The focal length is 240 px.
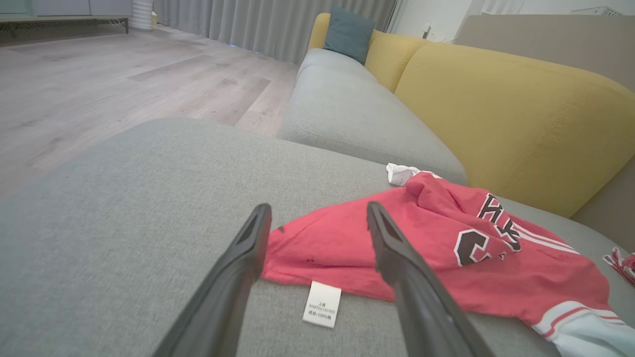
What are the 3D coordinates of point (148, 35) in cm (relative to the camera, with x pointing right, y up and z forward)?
(-176.4, 160.8, 242.6)

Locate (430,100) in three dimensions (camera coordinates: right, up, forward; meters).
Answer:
(0.518, 0.407, 1.098)

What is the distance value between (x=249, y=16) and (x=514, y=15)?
3068 mm

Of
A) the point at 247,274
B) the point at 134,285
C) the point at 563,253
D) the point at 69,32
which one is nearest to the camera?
the point at 247,274

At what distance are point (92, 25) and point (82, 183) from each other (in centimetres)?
316.3

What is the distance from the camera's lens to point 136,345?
0.483 ft

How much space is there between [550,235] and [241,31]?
12.670 feet

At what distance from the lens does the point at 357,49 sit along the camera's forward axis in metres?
2.455

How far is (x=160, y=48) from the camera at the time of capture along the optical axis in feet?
7.025

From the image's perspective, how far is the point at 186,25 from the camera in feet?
10.276

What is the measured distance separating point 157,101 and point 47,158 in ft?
2.125

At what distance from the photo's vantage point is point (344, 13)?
2390 millimetres

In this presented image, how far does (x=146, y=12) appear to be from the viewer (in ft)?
8.075

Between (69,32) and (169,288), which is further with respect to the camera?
(69,32)

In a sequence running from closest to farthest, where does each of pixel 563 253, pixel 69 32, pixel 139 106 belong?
pixel 563 253 < pixel 139 106 < pixel 69 32

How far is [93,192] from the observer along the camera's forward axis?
235 millimetres

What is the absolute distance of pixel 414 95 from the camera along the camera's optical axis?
49.40 inches

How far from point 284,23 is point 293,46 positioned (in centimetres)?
29.3

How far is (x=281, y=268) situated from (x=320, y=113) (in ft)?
1.805

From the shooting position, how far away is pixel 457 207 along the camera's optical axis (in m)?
0.314

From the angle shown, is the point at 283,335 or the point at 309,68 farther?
the point at 309,68

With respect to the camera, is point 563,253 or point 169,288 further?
point 563,253

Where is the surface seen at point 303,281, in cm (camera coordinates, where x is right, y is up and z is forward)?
(-1.2, -7.8, 20.6)
